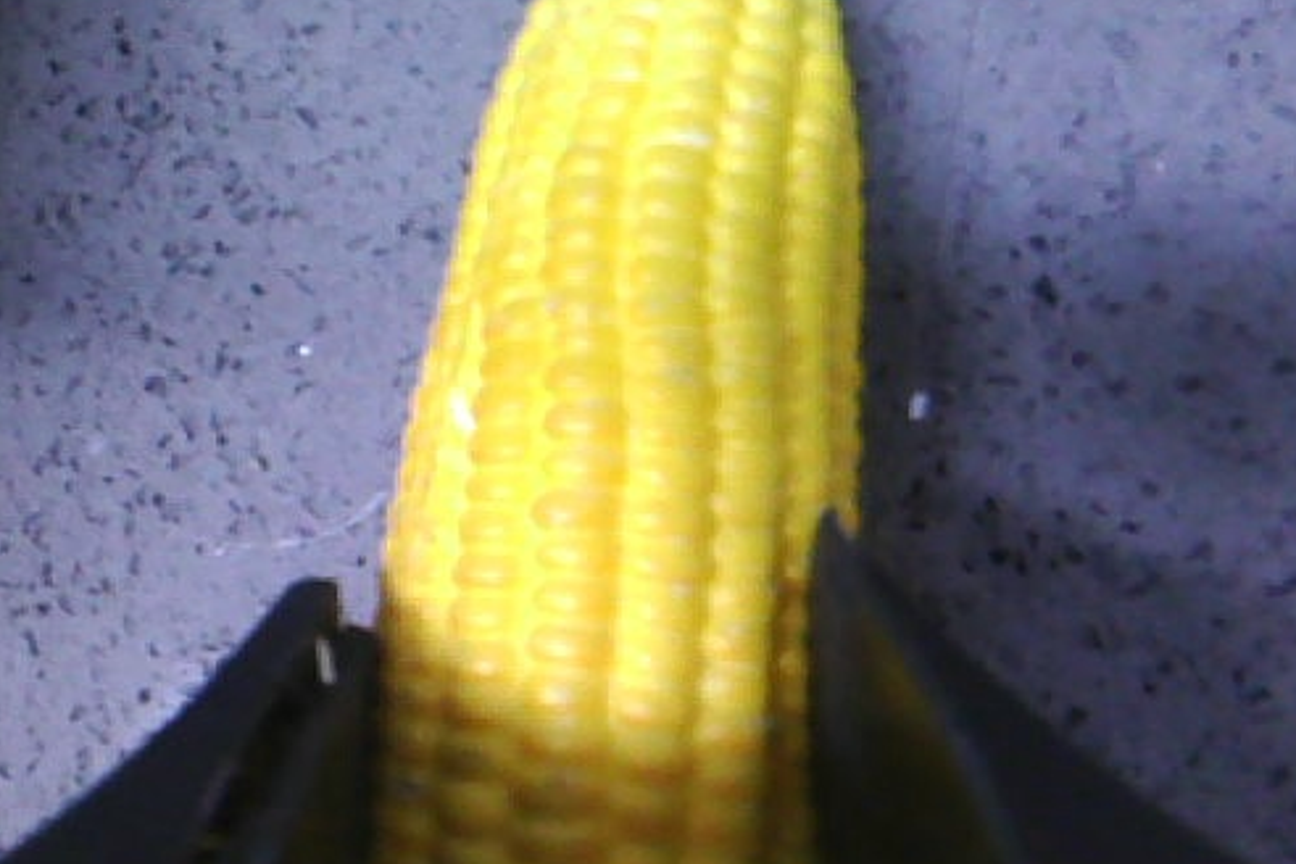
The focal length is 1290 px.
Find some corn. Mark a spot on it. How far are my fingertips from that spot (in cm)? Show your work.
Where the fingertips would meet: pixel (591, 671), depth ≈ 11.7 cm
Corn: pixel (633, 430), depth ≈ 10.5 cm
Forward = object depth - fingertip depth = 10.5 - 11.7 = -1.2 cm
Right of the fingertips ≈ 0.3 cm
Down from the fingertips ≈ -2.3 cm
Straight-line distance = √(forward² + right² + down²) = √((-1.2)² + 0.3² + (-2.3)²) = 2.6 cm
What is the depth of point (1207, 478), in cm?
14.9
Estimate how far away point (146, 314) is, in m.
0.185
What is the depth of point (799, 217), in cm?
11.8
